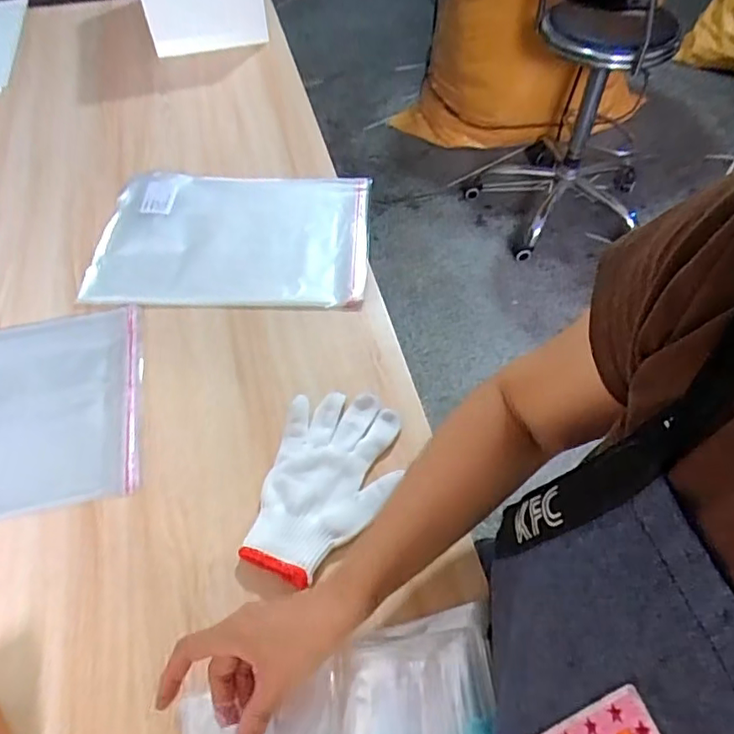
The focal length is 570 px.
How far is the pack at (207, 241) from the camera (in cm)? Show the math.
Edges: (99, 238), (368, 245)
Real span ≈ 34.7 cm
Apparent span = √((368 - 99)² + (245 - 238)²) = 269 px
Depth = focal length × real span / apparent span = 570 × 34.7 / 269 = 73.5 cm
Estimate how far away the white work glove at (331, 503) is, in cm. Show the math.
Edges: (366, 394), (296, 588)
Real span ≈ 19.7 cm
Apparent span = √((366 - 296)² + (588 - 394)²) = 206 px
Depth = focal length × real span / apparent span = 570 × 19.7 / 206 = 54.5 cm
